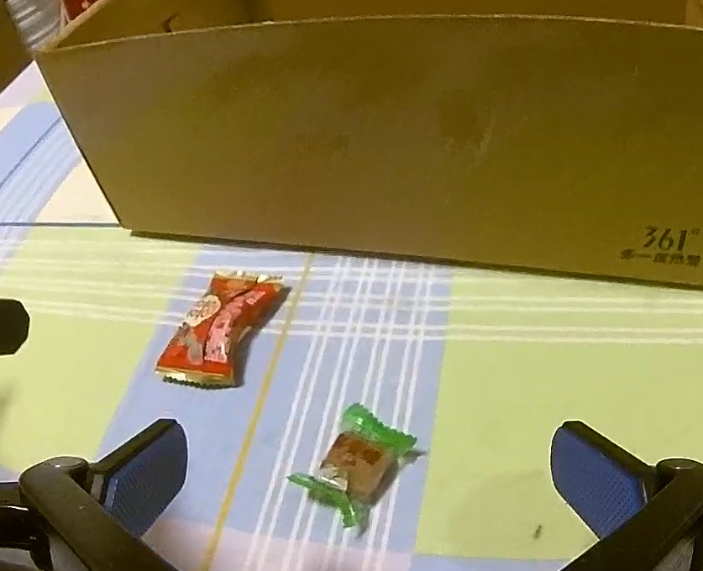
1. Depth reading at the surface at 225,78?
The depth is 25.7 centimetres.
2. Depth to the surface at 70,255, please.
Looks like 37.3 centimetres.
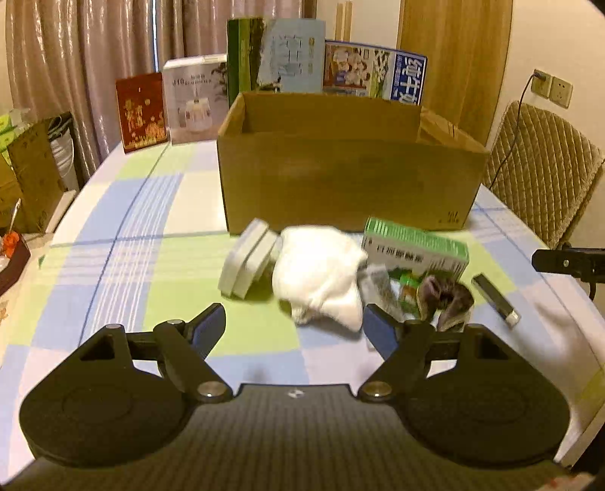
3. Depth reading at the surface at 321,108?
The depth is 44.7 centimetres.
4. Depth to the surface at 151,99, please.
Looks like 49.2 centimetres.
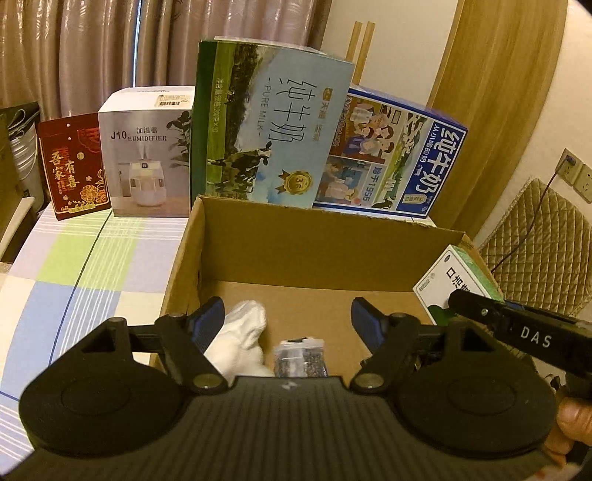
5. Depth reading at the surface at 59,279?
The depth is 27.9 centimetres.
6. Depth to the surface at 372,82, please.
Looks like 70.2 centimetres.
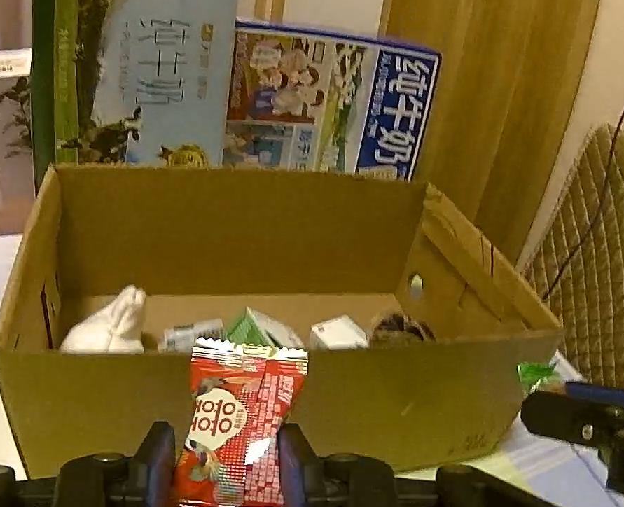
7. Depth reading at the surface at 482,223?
The depth is 102.3 centimetres.
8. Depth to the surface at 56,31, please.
Looks like 41.6 centimetres.
